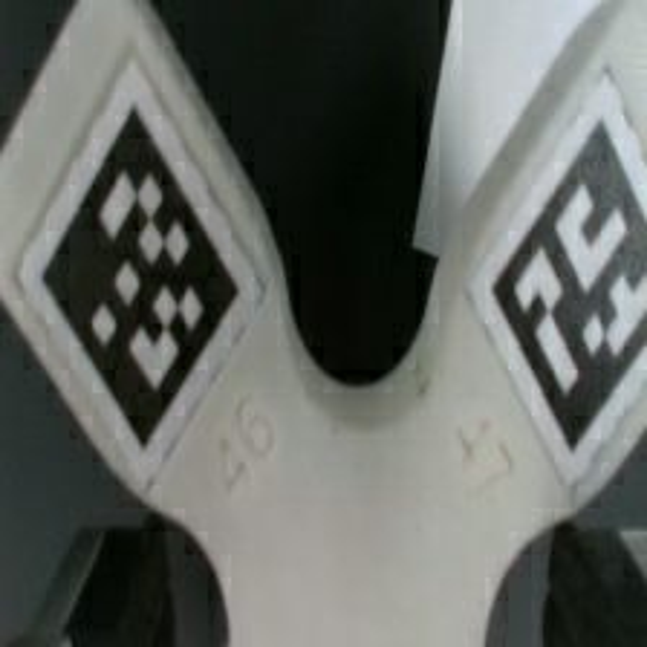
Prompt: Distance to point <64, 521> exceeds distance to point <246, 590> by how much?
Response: About 0.044 m.

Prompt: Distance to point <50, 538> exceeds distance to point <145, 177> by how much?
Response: About 0.053 m.

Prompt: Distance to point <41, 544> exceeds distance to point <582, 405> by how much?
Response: About 0.047 m.

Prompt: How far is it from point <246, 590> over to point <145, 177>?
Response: About 0.037 m.

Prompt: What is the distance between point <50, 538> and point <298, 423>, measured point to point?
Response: About 0.083 m.

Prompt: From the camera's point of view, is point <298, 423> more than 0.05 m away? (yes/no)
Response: Yes.

